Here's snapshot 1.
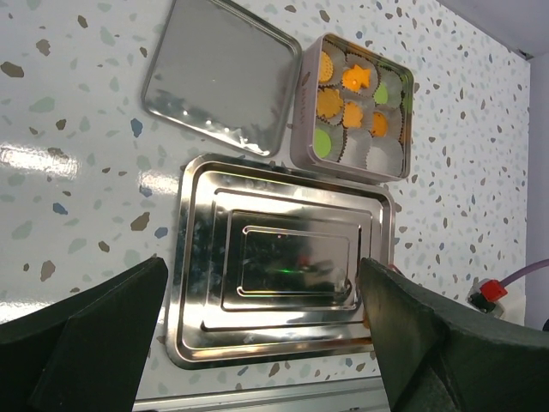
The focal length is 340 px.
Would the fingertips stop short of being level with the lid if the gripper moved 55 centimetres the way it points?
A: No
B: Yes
A
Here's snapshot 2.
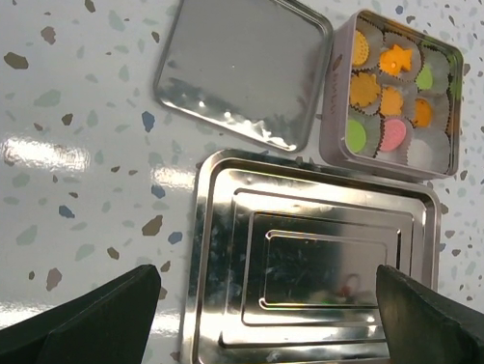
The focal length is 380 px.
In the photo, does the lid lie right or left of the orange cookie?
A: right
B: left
B
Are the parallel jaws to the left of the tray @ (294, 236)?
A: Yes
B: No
A
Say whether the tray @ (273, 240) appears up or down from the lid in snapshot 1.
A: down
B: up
A
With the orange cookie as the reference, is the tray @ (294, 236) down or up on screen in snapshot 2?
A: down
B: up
A
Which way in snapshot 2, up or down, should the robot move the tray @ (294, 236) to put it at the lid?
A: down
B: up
B
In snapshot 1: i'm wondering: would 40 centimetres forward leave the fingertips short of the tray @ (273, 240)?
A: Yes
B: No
B
